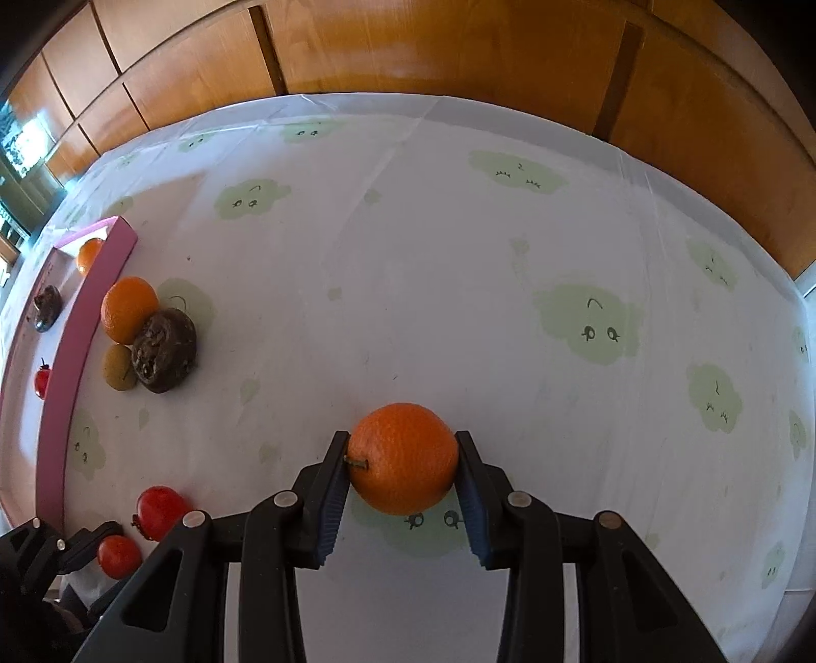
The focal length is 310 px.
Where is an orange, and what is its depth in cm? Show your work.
Pixel: (409, 447)
Edges: (359, 494), (444, 423)
Size in the image = sqrt((444 - 359)**2 + (494 - 423)**2) = 111 px
Real size ~ 3.7 cm
Depth = focal length * real size / size in the image = 310 * 3.7 / 111 = 10.3 cm
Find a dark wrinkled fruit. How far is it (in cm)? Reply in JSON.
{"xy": [162, 357], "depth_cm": 12.3}
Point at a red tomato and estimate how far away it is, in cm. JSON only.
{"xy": [159, 507], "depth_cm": 9.5}
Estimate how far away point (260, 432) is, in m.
0.128
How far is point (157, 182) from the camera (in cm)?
21.8
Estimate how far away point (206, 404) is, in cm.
13.3
